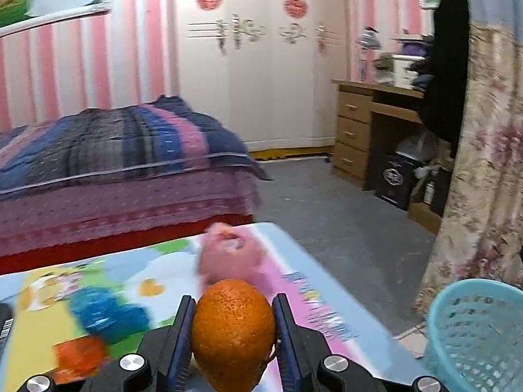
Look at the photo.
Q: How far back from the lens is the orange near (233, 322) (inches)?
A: 3.8 in
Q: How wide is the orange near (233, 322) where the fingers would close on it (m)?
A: 0.028 m
